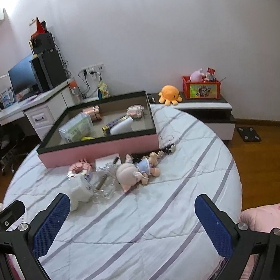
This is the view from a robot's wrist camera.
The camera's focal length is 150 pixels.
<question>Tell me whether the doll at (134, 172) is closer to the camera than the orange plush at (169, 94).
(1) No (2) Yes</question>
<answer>(2)</answer>
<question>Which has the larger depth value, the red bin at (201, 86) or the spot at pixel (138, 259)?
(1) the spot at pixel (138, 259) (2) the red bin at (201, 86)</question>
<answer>(2)</answer>
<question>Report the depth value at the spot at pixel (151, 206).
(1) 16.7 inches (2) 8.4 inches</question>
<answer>(2)</answer>
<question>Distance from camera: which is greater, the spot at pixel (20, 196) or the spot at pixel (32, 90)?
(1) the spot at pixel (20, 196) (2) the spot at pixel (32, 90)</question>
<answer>(2)</answer>
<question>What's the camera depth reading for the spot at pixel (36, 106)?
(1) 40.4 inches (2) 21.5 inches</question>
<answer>(1)</answer>
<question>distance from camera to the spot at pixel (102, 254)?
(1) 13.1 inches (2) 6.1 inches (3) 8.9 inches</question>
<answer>(2)</answer>
